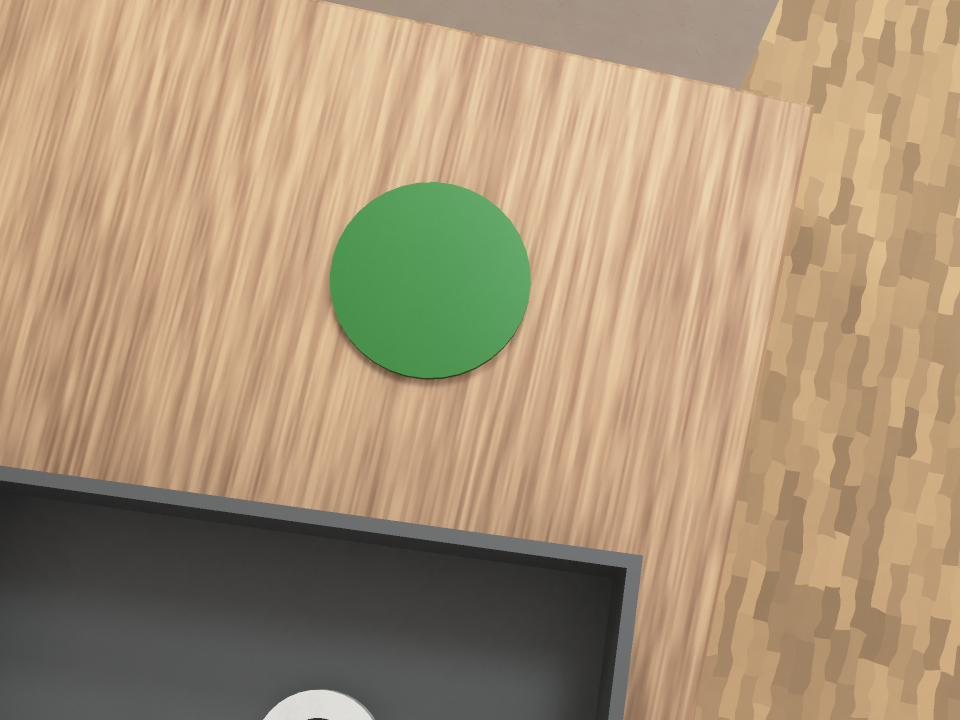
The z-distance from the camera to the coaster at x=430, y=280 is 79.0 centimeters.
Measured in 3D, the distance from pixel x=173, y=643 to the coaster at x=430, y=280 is 19.9 centimeters.
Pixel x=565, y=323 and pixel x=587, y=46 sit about 65.8 centimeters from each other.
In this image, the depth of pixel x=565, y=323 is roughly 79.1 centimeters.
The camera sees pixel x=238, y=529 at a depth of 77.0 centimeters.
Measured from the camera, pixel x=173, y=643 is 76.1 centimeters away.
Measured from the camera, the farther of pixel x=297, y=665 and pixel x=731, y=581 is pixel x=731, y=581.
